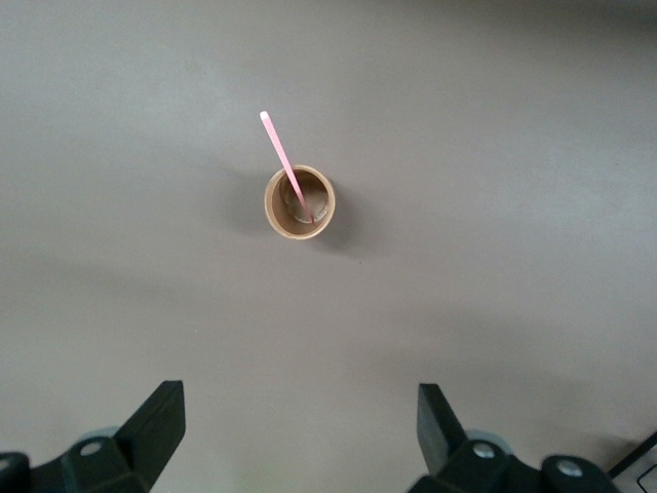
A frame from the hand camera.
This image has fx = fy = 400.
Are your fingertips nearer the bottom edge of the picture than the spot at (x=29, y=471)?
no
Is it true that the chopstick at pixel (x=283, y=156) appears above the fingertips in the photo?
yes
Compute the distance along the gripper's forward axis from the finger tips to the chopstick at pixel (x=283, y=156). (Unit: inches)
10.6 inches
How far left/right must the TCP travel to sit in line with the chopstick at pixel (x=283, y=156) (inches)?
left by 1.4 inches
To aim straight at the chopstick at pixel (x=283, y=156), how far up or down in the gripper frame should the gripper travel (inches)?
up by 4.9 inches
